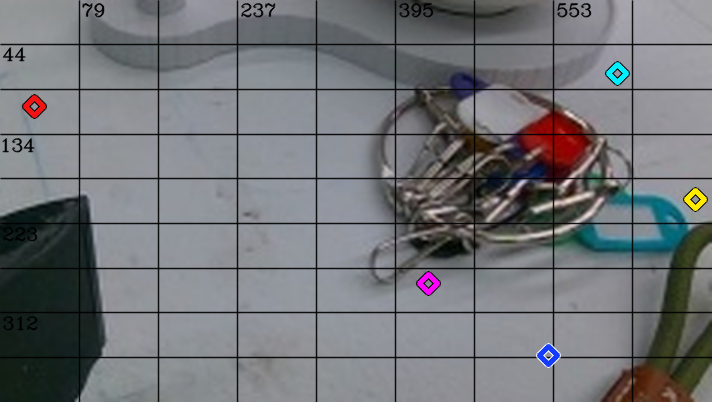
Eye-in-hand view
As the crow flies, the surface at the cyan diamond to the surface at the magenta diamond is 164 millimetres.
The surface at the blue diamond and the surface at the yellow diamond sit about 107 millimetres from each other.
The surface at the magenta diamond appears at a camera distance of 214 millimetres.
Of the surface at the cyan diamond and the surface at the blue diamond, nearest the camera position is the surface at the blue diamond.
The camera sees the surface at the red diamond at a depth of 240 millimetres.
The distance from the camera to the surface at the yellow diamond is 260 millimetres.
